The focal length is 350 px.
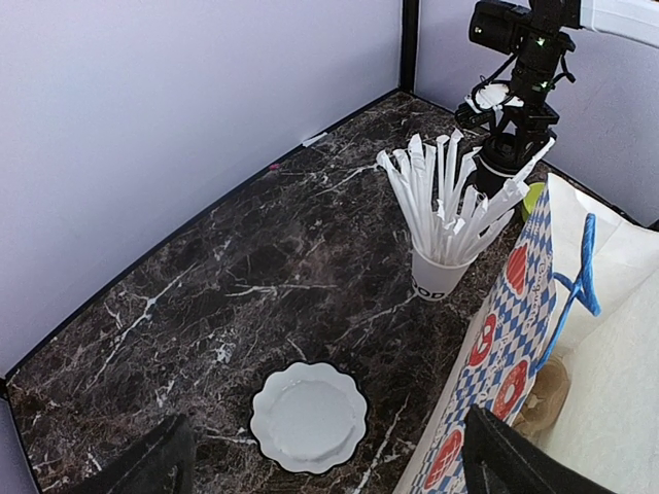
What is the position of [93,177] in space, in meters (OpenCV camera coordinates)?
(-0.345, -0.107, 0.451)

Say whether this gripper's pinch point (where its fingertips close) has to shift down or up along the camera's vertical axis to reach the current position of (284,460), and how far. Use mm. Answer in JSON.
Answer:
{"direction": "down", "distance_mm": 191}

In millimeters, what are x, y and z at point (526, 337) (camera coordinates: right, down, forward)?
(133, 57, 197)

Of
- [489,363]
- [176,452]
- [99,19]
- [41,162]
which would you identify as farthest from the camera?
[41,162]

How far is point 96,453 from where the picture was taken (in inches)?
15.01

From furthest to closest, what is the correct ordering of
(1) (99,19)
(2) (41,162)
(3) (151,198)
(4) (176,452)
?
(3) (151,198) > (2) (41,162) > (1) (99,19) > (4) (176,452)

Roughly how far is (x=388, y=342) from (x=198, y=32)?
1.738ft

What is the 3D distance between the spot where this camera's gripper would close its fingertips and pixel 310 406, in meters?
0.345

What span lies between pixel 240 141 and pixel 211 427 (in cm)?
48.4

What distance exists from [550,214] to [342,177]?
468 millimetres

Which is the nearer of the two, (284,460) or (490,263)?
(284,460)

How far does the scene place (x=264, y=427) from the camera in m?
0.385

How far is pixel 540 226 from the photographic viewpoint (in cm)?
23.6

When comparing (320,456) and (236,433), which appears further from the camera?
(236,433)

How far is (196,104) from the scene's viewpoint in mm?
517

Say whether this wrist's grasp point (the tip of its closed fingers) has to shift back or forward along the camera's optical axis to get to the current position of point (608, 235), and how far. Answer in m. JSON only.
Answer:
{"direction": "forward", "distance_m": 0.132}

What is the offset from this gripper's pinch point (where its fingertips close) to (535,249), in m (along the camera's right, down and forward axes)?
(0.160, -0.053, 0.142)

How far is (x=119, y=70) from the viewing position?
394 mm

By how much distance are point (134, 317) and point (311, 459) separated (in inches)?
13.93

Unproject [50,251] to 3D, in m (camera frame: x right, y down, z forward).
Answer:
(-0.431, 0.006, 0.450)

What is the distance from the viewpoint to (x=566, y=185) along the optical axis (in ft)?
0.760

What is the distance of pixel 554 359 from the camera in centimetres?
36.0

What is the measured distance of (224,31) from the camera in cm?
47.1

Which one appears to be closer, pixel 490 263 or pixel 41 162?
pixel 41 162

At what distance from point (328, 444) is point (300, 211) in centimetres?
38.1

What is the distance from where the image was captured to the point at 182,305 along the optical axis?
0.520 meters

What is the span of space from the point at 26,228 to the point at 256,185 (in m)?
0.422
